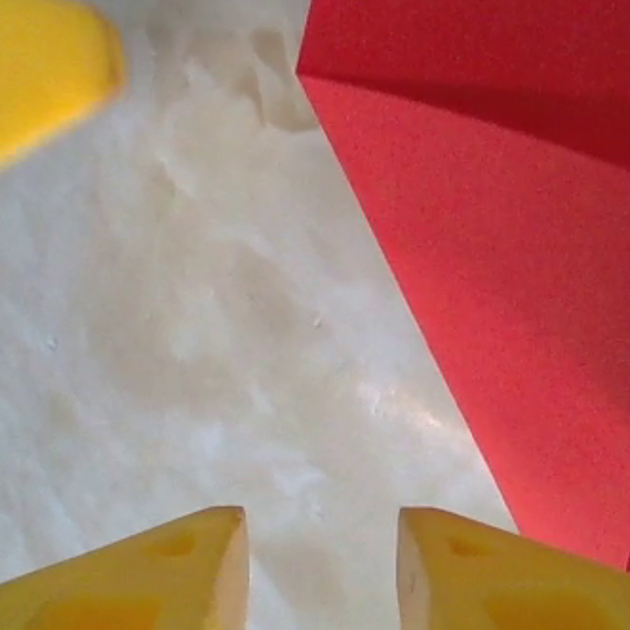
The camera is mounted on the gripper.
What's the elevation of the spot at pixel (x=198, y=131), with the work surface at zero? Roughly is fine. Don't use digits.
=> Zero millimetres
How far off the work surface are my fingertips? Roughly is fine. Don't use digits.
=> Fifty-nine millimetres
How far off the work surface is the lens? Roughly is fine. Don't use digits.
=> One hundred twenty-nine millimetres
